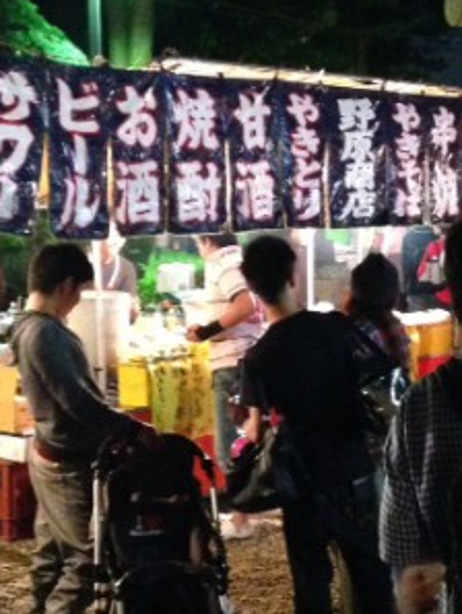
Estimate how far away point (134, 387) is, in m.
9.281
